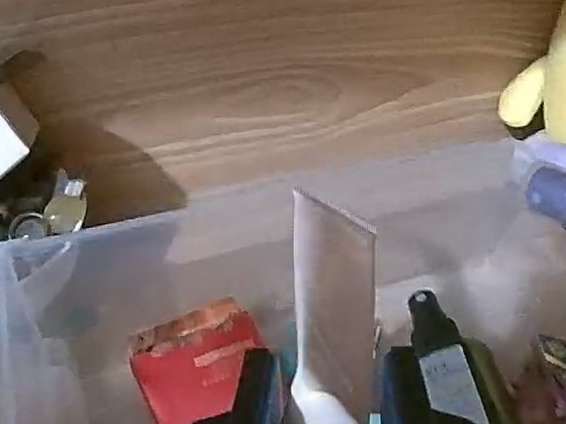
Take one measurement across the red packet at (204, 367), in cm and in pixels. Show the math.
Actual span: about 5.4 cm
Edges: (144, 397), (262, 340)
Span in pixels = sqrt((262 - 144)^2 + (397 - 340)^2) = 131 px
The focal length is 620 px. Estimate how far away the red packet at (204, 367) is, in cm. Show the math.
Distance = focal length * actual span / span in pixels = 620 * 5.4 / 131 = 25.6 cm
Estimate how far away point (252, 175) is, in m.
0.384
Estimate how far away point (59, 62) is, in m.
0.299
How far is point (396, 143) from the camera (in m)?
0.411
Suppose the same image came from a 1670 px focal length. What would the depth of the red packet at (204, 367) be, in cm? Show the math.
Distance = focal length * actual span / span in pixels = 1670 * 5.4 / 131 = 68.8 cm
